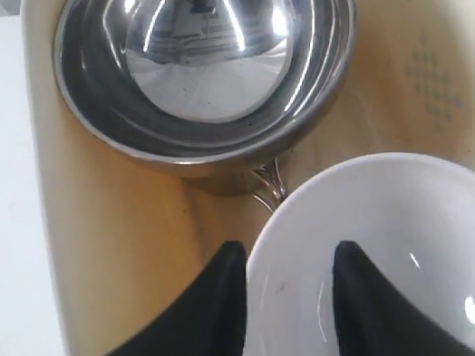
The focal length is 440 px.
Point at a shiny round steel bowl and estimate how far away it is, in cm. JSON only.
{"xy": [199, 63], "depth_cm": 19.7}
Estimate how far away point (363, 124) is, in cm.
30.2
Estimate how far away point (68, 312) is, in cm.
13.2
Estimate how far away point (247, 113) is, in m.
0.181
